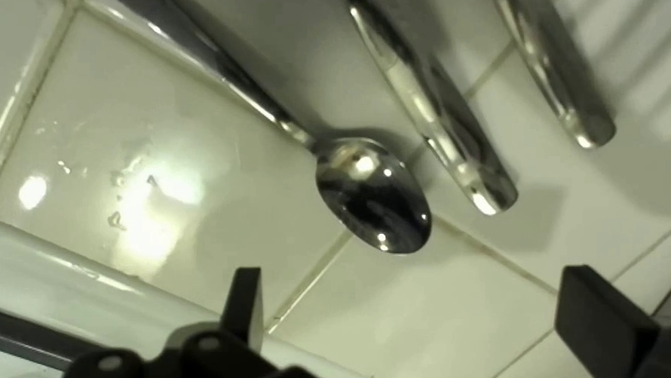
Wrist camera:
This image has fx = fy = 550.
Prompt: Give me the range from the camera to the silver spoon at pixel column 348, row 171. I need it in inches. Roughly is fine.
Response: Close to 7 inches.

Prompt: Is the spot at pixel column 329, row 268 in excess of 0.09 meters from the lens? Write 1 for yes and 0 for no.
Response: 1

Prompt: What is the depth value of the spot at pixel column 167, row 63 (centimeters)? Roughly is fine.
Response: The depth is 16 centimeters.

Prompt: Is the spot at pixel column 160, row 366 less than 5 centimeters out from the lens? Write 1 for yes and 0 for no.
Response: 0

